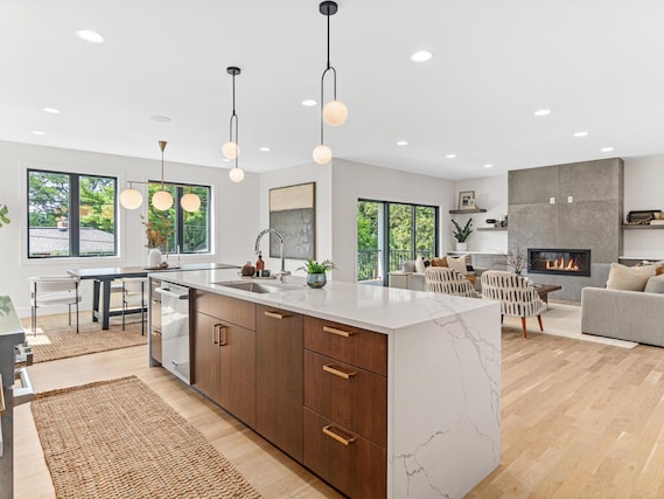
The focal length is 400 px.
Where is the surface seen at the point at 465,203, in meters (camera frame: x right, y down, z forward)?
(3.08, -1.06, 9.42)

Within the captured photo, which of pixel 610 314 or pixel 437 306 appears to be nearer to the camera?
pixel 437 306

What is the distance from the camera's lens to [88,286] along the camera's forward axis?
6.34 metres

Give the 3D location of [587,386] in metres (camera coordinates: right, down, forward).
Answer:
(2.01, 1.08, 3.23)

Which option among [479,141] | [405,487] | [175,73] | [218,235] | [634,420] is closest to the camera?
[405,487]

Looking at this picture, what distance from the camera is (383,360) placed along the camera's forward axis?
1.56m

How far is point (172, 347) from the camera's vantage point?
322 cm

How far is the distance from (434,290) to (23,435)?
434cm

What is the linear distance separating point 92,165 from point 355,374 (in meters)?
6.30

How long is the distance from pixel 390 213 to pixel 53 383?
6.42 metres

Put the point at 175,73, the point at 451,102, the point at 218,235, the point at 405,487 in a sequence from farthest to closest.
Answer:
the point at 218,235 > the point at 451,102 > the point at 175,73 > the point at 405,487

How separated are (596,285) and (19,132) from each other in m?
9.09

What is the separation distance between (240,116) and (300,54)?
1.69m

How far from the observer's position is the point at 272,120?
15.4 feet

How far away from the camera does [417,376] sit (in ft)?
5.32

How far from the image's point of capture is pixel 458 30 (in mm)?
2700

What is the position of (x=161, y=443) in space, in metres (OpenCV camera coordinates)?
(-0.99, 1.13, 2.31)

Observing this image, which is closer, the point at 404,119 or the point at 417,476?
the point at 417,476

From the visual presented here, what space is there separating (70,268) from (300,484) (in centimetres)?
579

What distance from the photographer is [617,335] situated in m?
4.60

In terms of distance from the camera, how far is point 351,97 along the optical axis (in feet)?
13.0

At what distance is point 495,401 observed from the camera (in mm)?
2053

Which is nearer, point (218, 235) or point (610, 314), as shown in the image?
point (610, 314)
